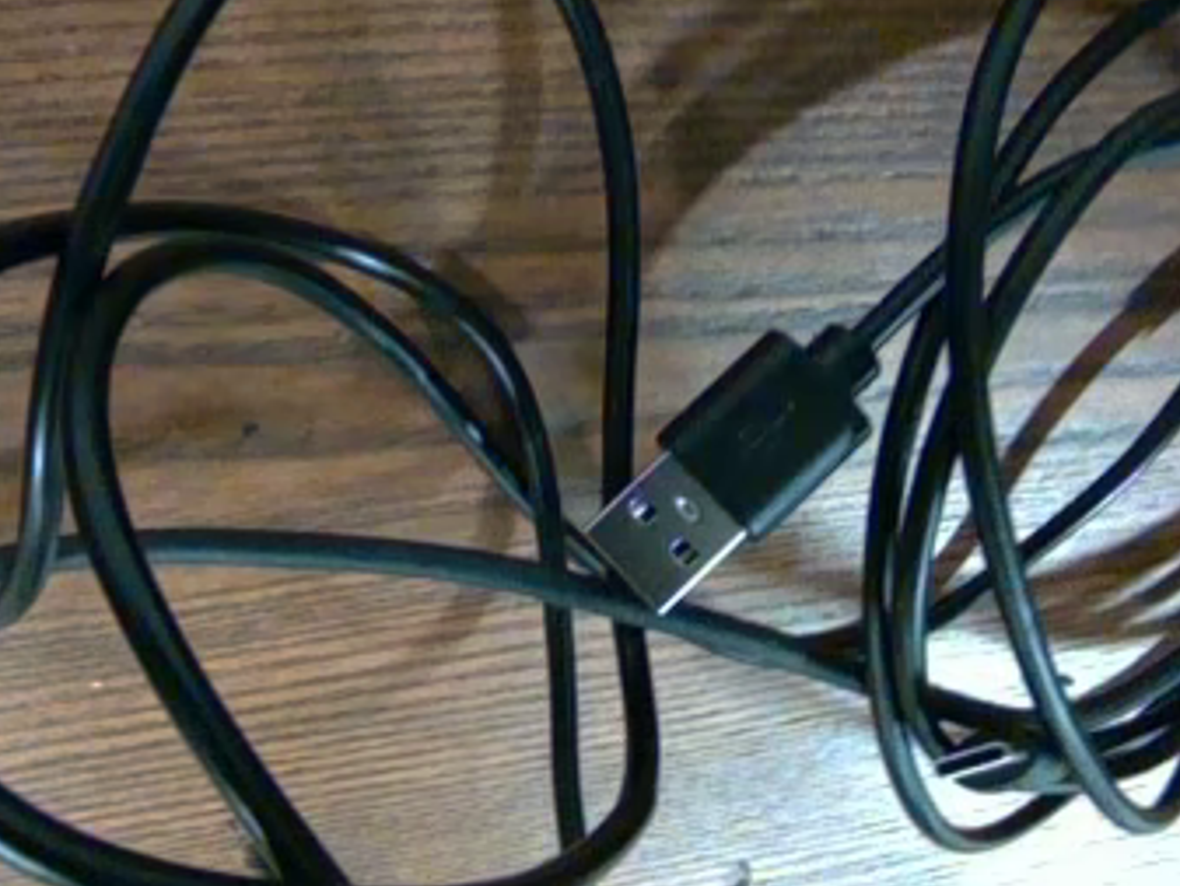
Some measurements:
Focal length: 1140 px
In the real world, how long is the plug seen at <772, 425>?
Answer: Roughly 36 millimeters.
